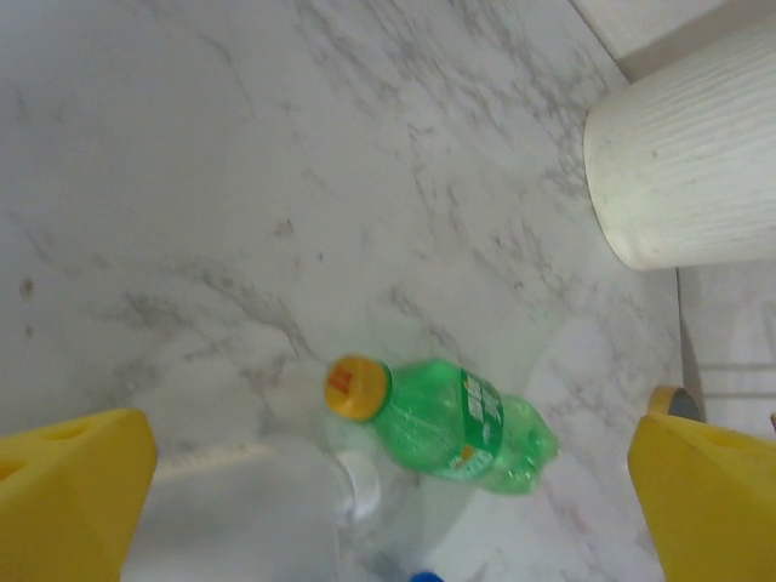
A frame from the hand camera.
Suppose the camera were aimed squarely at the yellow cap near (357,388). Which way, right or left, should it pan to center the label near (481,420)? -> right
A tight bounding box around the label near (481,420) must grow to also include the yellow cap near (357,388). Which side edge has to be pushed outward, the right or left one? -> left
